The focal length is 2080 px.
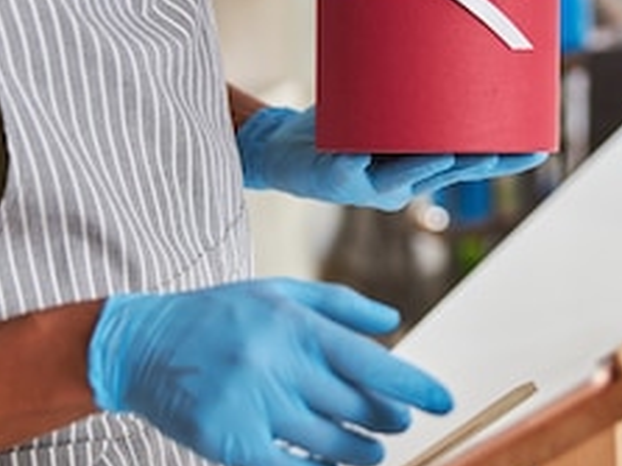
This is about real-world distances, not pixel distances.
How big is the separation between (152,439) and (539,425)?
1.96ft

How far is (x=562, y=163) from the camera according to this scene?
5.54 m

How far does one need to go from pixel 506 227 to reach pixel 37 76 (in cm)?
387

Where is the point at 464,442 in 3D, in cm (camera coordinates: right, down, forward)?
(8, 12, 115)

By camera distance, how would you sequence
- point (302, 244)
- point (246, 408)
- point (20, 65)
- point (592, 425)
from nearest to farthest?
1. point (592, 425)
2. point (246, 408)
3. point (20, 65)
4. point (302, 244)

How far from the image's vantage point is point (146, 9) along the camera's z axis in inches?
62.6

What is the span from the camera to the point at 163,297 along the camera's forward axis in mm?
1257

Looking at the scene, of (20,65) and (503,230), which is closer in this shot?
(20,65)

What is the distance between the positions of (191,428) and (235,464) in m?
0.03

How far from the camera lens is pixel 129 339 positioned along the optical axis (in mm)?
1240

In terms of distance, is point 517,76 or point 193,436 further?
point 517,76

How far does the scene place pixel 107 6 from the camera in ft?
5.05

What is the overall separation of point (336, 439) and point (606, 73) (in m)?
3.22

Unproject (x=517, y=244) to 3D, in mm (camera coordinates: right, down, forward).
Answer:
(223, 12, 2244)

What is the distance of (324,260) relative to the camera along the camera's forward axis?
539cm

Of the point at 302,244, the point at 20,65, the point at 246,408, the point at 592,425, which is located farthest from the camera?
the point at 302,244

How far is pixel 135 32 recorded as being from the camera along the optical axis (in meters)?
1.56

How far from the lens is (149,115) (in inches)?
61.3

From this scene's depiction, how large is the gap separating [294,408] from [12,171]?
33 cm

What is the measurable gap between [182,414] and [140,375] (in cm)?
4

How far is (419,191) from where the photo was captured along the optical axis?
1662 millimetres

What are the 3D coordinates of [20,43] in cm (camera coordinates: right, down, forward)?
(-20, -13, 144)

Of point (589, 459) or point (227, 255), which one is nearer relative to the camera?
point (589, 459)
